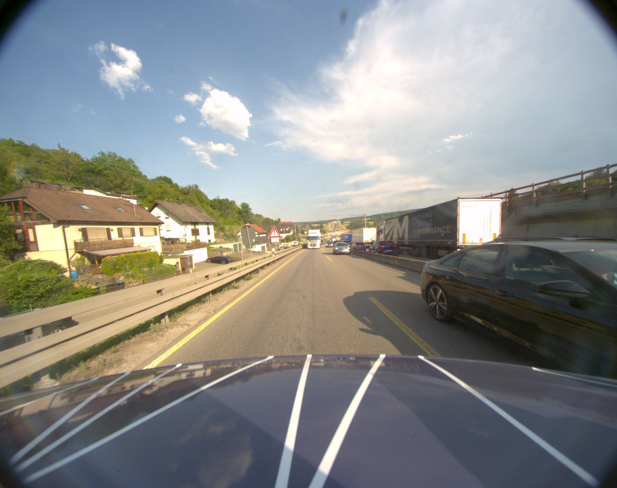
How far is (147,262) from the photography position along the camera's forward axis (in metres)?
26.0

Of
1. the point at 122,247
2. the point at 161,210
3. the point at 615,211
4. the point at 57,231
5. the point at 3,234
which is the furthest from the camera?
the point at 161,210

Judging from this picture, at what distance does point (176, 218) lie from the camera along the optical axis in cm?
4782

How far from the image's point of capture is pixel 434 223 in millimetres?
15721

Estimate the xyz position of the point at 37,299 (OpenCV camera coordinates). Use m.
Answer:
(-18.03, 3.49, 14.35)

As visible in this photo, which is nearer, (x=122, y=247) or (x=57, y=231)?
(x=57, y=231)

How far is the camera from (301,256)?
24.8 meters

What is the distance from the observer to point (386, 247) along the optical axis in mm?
19127

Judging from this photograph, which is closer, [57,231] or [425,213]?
[425,213]

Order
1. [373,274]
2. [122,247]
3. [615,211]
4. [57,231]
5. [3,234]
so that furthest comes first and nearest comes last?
[122,247] > [57,231] > [3,234] > [615,211] > [373,274]

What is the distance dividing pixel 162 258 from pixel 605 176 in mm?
41032

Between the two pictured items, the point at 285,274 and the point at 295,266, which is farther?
the point at 295,266

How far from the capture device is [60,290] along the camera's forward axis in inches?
621

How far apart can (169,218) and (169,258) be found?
22695 millimetres

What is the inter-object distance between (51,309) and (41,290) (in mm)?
3866

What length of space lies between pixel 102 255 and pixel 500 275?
30.3 m

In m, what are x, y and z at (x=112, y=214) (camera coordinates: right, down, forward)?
(-24.65, -3.94, 27.08)

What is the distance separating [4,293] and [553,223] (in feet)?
120

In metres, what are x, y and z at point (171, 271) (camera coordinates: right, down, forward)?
(-18.00, 3.27, 28.22)

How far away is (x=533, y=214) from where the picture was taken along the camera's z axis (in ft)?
51.5

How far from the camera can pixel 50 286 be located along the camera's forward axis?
48.7 feet

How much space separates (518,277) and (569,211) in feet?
53.7

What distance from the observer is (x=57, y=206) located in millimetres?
22385
